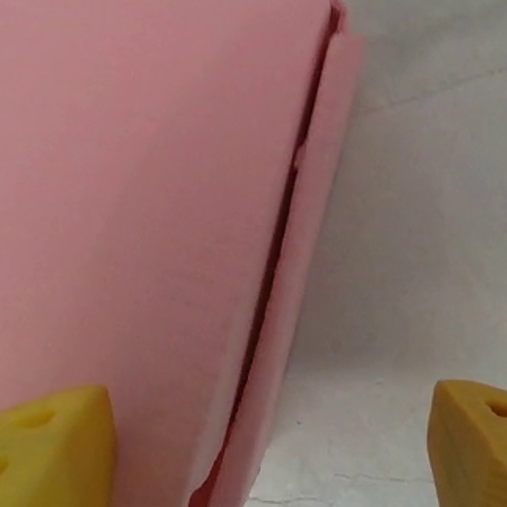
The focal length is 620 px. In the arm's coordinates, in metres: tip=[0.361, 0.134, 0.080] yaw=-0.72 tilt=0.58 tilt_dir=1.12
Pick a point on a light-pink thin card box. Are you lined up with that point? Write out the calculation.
Light-pink thin card box: pixel (49, 167)
Going straight down, the gripper lands at: (313, 345)
Gap right in the image ≈ -0.044 m
Gap up in the image ≈ 0.041 m
Image right, in the arm's axes = (cos(yaw), sin(yaw)) = (cos(-0.72), sin(-0.72)) = (0.752, -0.659)
Image up, in the arm's axes = (-sin(yaw), cos(yaw)) = (0.659, 0.752)
Move = gap right × image right + gap up × image up = -0.044 × (0.752, -0.659) + 0.041 × (0.659, 0.752) = (-0.006, 0.060) m
Goal = tip + move = (0.361, 0.134) + (-0.006, 0.060) = (0.355, 0.194) m
Distance to move = √((-0.006)² + 0.060²) = 0.060 m
Lined up (within 0.02 m)? 0.060 ≥ 0.02, so no
